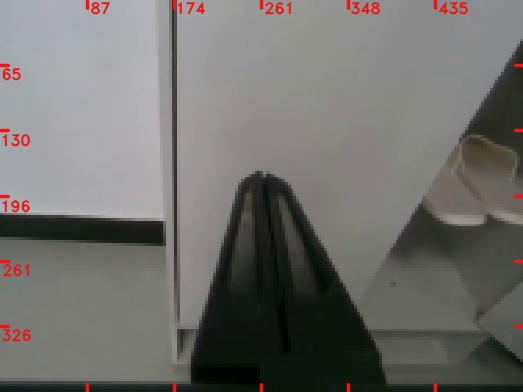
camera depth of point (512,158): 571 mm.
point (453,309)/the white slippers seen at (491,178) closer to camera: The white slippers seen at (491,178).
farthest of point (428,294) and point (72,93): Point (428,294).
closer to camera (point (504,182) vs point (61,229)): Point (504,182).
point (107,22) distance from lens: 526 mm.
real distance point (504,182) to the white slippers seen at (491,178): 19 mm.
